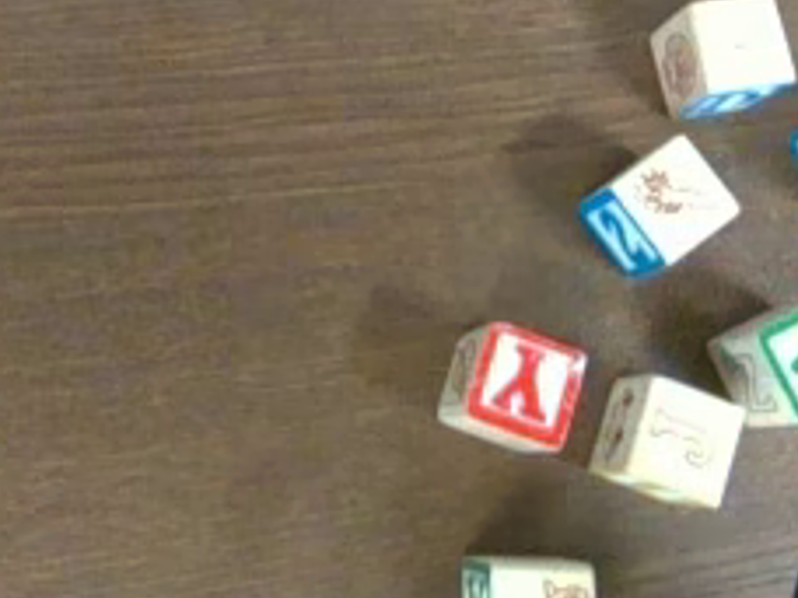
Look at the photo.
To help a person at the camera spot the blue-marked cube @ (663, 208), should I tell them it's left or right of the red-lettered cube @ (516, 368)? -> Right.
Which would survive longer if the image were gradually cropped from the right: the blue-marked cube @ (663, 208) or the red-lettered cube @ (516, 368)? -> The red-lettered cube.
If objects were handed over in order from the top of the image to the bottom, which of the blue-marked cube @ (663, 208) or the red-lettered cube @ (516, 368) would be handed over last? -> The red-lettered cube.
